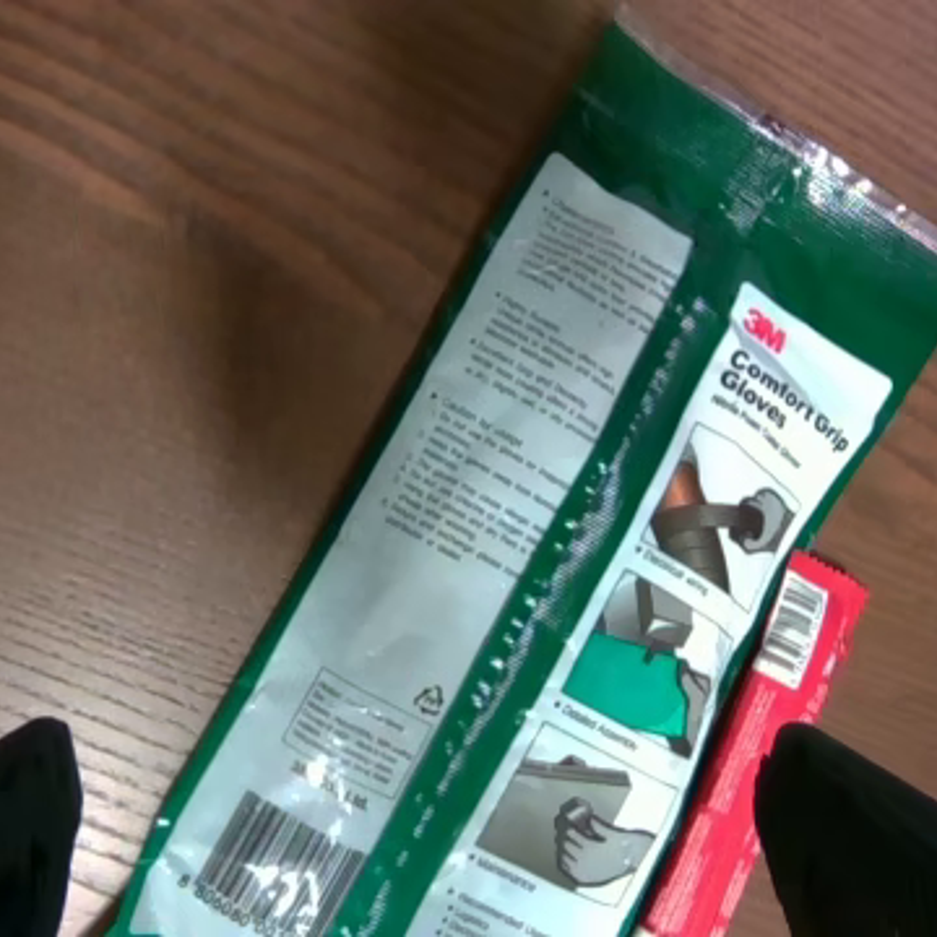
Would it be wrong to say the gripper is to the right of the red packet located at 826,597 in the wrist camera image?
Yes.
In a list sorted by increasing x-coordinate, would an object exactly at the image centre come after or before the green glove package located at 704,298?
Before.
